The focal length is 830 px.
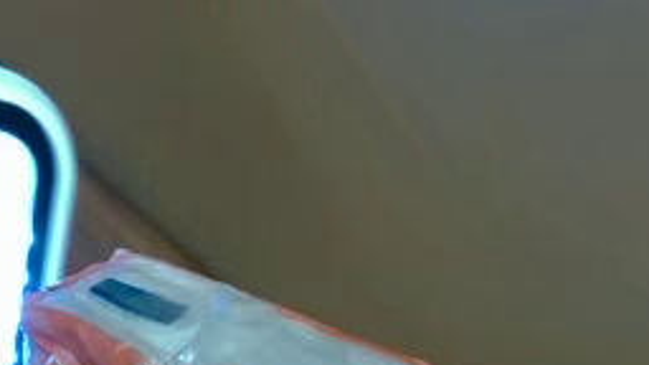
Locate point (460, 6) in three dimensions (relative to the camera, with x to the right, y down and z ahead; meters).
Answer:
(0.034, -0.043, 0.213)

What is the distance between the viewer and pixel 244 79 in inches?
9.91

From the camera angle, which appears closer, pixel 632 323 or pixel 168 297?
pixel 168 297

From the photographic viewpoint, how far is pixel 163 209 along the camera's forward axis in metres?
0.32

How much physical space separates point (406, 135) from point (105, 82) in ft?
0.32

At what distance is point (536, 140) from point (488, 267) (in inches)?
2.79

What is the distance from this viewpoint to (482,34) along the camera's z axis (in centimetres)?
21.9

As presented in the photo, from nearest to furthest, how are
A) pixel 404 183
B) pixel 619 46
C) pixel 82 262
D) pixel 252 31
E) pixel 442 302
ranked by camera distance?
pixel 619 46 → pixel 252 31 → pixel 404 183 → pixel 82 262 → pixel 442 302

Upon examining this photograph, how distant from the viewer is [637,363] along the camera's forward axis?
330mm

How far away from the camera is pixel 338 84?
24.5 centimetres

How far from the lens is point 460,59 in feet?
0.74

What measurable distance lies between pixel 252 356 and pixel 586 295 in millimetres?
239

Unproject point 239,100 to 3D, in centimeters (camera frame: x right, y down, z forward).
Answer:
(-2.6, -2.5, 26.0)

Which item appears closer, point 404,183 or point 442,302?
point 404,183

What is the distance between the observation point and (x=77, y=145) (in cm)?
29.9

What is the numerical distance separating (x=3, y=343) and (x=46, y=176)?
1.58 inches

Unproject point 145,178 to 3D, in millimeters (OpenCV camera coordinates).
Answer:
(-66, -1, 305)

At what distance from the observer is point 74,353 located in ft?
0.29

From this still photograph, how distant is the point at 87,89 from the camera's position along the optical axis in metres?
0.27

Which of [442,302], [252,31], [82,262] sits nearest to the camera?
[252,31]

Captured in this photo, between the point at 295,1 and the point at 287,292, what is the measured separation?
6.12 inches

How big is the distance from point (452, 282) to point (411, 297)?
2.2 cm

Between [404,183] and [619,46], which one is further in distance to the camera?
[404,183]
